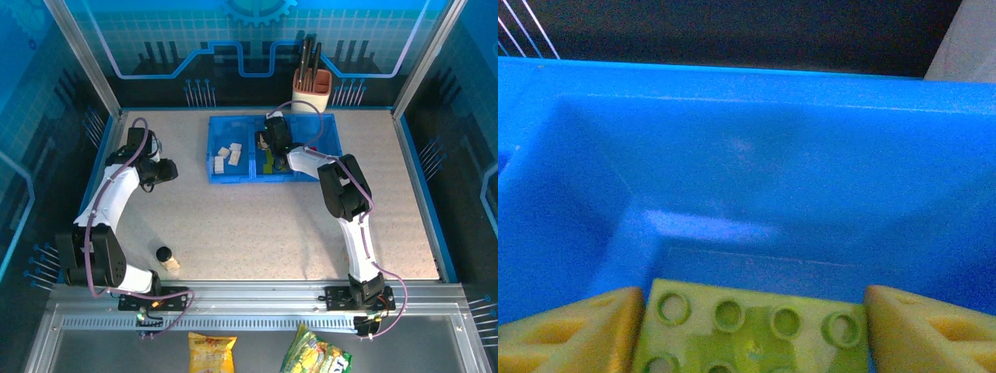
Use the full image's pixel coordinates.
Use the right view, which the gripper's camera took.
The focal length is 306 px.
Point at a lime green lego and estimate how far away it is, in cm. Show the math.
Position in the image: (751, 330)
Edge pixels: (642, 325), (866, 325)
Apparent span = 866 - 642 = 224 px
Actual span ≈ 6.1 cm
Distance from the camera = focal length × actual span / apparent span = 306 × 6.1 / 224 = 8.3 cm
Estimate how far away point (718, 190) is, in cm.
11.7
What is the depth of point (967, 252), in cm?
11.4
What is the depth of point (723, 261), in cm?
16.4
